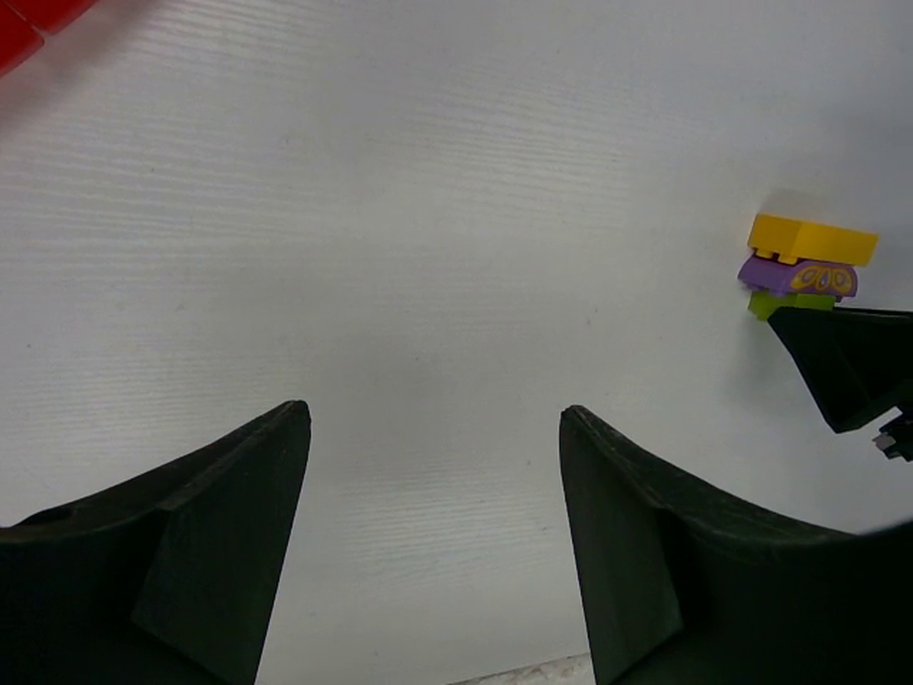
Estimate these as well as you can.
<question>Is the lime green lego seen at (762, 306) positioned less than 0.6m from the arm's fingertips?</question>
<answer>Yes</answer>
<question>Left or right of the claw is the purple brick?</question>
<answer>From what I can see, right.</answer>
<question>Is the gripper going to be short of the purple brick even after moving 0.08m in the direction it points?</question>
<answer>Yes</answer>
